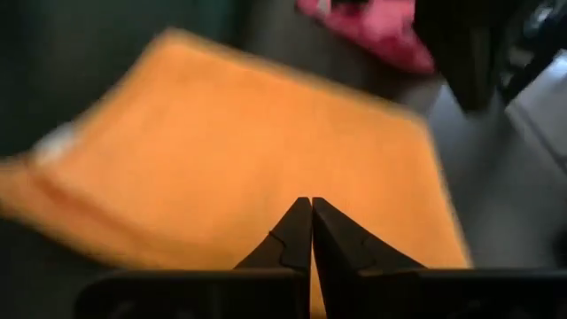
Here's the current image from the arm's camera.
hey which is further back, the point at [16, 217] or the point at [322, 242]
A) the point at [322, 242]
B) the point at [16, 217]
B) the point at [16, 217]
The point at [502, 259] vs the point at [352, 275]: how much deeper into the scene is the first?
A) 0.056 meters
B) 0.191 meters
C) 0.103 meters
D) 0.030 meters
C) 0.103 meters
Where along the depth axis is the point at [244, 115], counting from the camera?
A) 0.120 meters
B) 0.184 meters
B) 0.184 meters
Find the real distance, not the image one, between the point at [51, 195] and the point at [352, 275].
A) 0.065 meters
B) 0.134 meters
B) 0.134 meters
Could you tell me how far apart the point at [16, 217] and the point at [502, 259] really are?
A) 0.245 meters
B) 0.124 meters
A) 0.245 meters
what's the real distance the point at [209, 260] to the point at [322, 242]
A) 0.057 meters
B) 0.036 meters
A) 0.057 meters
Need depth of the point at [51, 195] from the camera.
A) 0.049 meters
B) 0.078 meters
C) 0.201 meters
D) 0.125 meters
D) 0.125 meters
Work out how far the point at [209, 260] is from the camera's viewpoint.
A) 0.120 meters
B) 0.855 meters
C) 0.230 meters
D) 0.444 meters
A) 0.120 meters
